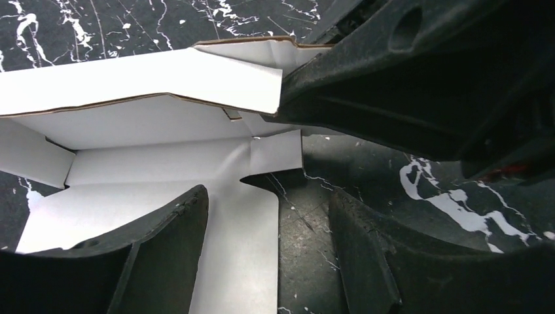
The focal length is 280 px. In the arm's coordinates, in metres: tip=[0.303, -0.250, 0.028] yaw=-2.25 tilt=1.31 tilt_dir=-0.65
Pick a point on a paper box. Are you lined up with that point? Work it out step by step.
Paper box: pixel (150, 125)
Spot straight below the gripper: (270, 200)
Offset right in the image ≈ -0.064 m
Offset up in the image ≈ 0.036 m
Image right, in the arm's axes = (cos(yaw), sin(yaw)) = (cos(-2.25), sin(-2.25)) = (-0.628, -0.778)
Image up, in the arm's axes = (-sin(yaw), cos(yaw)) = (0.778, -0.628)
Move = offset right * image right + offset up * image up = -0.064 * (-0.628, -0.778) + 0.036 * (0.778, -0.628) = (0.068, 0.027) m
Goal = tip + move = (0.303, -0.250) + (0.068, 0.027) = (0.371, -0.223) m
Distance to move = sqrt(0.068^2 + 0.027^2) = 0.073 m
Lined up (within 0.02 m)? 0.073 >= 0.02, so no
